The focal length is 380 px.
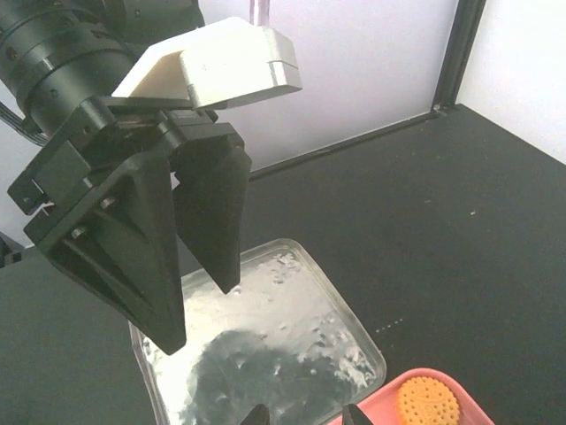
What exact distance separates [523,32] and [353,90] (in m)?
0.255

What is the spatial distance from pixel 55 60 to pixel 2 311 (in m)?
0.319

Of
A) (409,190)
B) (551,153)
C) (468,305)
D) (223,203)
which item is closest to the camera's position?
(223,203)

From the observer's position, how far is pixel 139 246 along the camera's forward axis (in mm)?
163

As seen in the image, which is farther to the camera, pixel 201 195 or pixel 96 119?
pixel 201 195

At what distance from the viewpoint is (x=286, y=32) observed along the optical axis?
48.9 centimetres

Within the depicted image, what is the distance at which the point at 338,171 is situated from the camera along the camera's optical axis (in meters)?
0.525

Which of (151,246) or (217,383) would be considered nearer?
(151,246)

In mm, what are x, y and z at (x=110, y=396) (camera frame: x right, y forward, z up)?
(-142, 320, -152)

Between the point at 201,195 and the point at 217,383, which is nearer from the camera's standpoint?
the point at 201,195

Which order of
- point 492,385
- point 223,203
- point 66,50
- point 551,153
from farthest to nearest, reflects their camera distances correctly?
point 551,153, point 492,385, point 223,203, point 66,50

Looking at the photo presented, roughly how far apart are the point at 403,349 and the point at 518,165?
1.145 feet

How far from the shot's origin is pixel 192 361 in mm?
336

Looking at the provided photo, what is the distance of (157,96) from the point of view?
0.168 metres

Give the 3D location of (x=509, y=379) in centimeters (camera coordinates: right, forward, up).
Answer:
(19.3, 31.4, -14.2)

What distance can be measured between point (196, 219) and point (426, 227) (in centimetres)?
30.8

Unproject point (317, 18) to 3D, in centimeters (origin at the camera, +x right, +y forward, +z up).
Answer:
(4.5, 49.6, 25.3)

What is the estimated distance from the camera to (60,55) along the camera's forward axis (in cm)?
17.1

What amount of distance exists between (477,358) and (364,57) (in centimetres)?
43.5

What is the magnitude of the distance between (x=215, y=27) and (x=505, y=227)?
1.377 feet

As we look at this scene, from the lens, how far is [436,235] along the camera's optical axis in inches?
17.14

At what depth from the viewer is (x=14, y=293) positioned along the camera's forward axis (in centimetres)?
39.7

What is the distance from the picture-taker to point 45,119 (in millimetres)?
177
